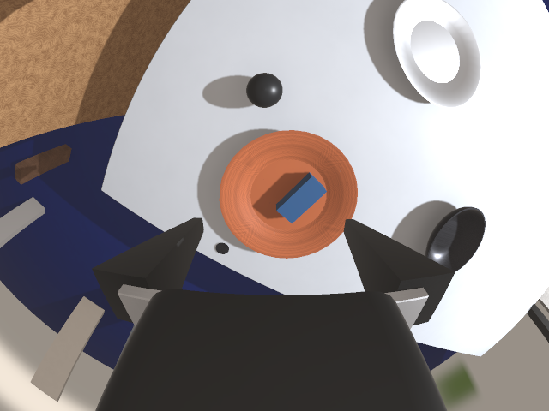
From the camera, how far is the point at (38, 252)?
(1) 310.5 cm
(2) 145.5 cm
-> 2
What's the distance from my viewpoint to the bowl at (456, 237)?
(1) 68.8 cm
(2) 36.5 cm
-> 2
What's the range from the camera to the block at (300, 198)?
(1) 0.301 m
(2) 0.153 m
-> 1
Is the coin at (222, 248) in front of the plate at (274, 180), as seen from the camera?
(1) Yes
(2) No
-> 2
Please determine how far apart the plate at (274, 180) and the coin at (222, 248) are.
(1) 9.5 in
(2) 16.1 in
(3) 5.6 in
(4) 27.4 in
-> 3
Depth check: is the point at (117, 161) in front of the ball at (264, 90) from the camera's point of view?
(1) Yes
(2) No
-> 2
